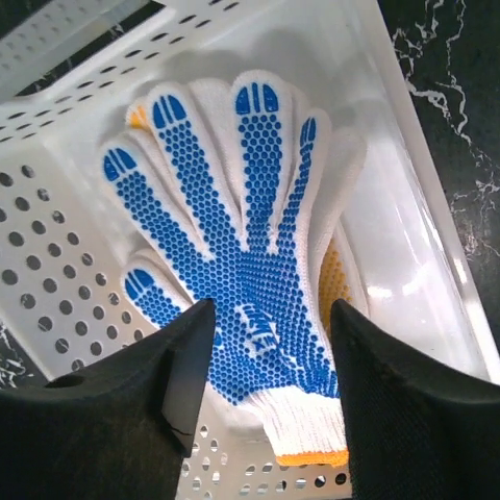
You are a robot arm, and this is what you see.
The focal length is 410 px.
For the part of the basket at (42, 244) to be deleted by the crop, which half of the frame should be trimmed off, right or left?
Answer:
Left
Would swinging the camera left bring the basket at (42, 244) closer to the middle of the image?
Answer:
Yes
